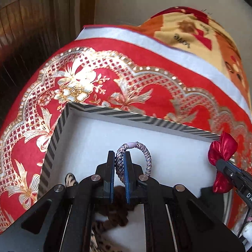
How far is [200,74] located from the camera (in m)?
0.224

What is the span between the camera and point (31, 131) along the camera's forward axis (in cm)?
14.9

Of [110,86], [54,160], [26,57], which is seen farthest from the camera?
[26,57]

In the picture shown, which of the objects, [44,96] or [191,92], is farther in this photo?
[191,92]

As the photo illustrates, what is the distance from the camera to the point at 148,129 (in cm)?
18.9

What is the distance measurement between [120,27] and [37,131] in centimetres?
28.3

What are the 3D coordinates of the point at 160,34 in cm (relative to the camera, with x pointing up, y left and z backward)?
(21.9, -8.7, -21.9)

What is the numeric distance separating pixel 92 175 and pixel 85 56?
22.3 cm

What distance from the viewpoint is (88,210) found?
5.0cm

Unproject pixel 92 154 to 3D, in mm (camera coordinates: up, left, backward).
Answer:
(-39, 45, -157)

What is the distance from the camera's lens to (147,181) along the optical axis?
77 mm

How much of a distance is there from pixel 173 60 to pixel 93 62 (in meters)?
0.170

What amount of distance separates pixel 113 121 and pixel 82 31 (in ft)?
0.872

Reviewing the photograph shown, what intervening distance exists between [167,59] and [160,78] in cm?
5.9

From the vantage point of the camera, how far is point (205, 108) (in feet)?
0.716

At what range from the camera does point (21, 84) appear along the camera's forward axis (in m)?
0.255

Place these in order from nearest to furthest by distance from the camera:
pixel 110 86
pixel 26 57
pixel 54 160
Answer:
pixel 54 160
pixel 110 86
pixel 26 57

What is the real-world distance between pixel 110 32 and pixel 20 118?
10.21 inches

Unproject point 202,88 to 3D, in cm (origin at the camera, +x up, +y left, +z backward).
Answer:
(8.4, -17.3, -22.1)

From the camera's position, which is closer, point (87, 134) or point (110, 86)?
point (87, 134)

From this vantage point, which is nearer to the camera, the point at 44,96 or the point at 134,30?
the point at 44,96

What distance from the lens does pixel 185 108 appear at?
214 millimetres

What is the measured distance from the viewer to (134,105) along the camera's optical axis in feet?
0.679
